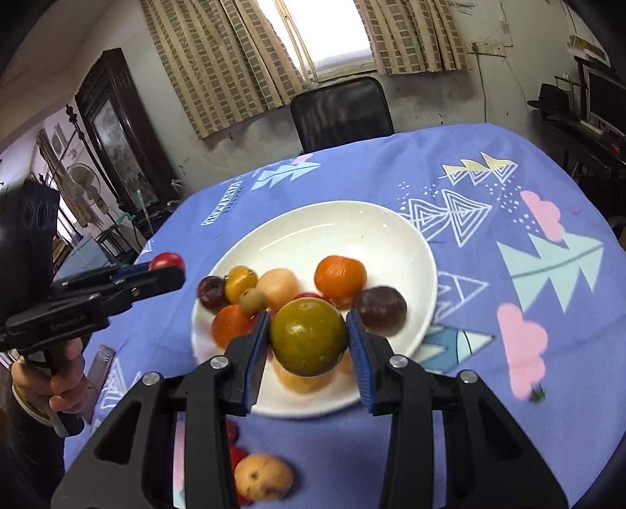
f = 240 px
Prompt: The plate and the yellow-green fruit: which is further from the camera?
Response: the plate

Prompt: how wide would u say the yellow-green fruit is
Response: 3.7 cm

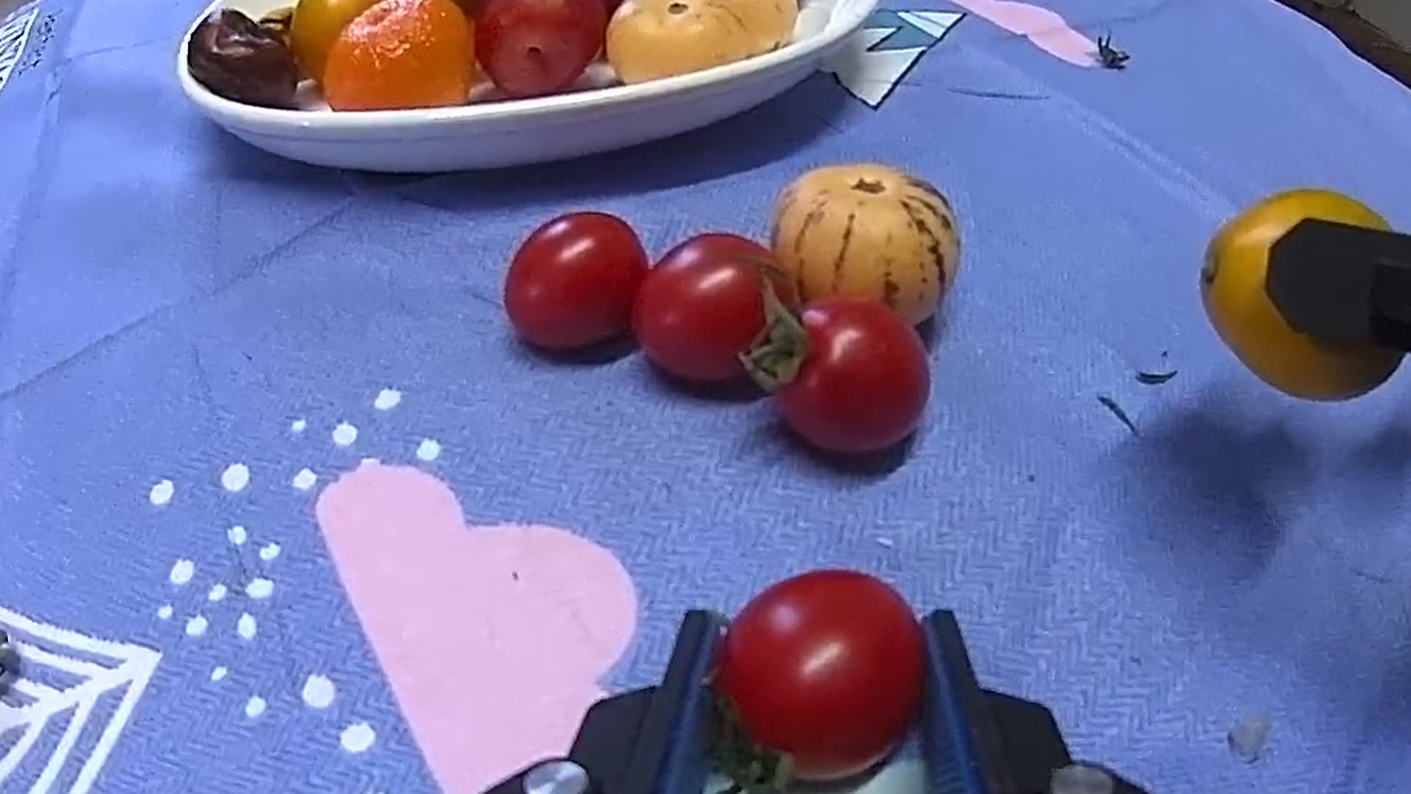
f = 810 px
Prompt: The blue herringbone-weave tablecloth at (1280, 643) and the couple dark red plums: which is further from the camera?
Response: the couple dark red plums

Prompt: how wide would u say the glossy red cherry tomato is
Response: 3.0 cm

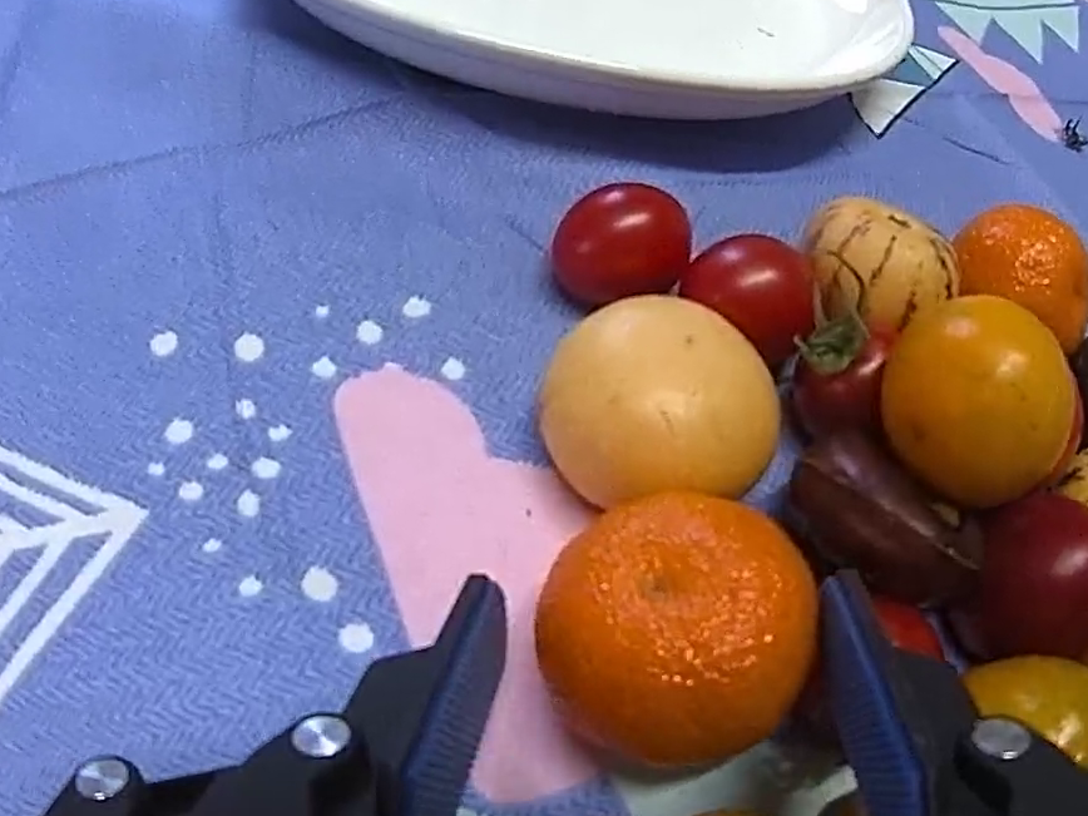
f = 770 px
Prompt: The bright orange tangerine and the round table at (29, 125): which is further from the camera?
Response: the round table

Prompt: how wide would u say the bright orange tangerine is
Response: 4.4 cm

